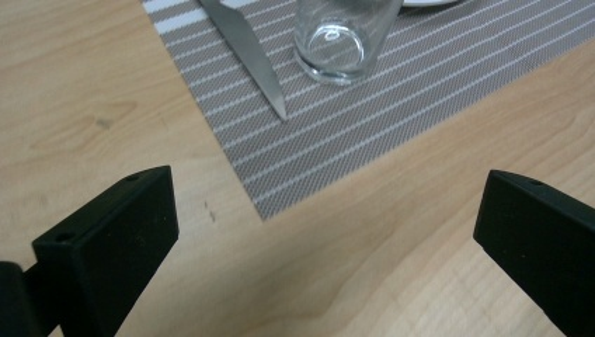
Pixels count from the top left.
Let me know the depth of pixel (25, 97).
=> about 7.3 in
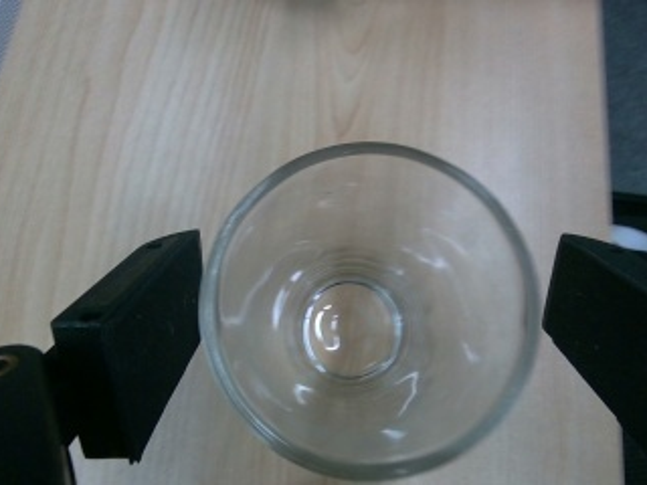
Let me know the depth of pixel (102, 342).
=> about 2.6 in
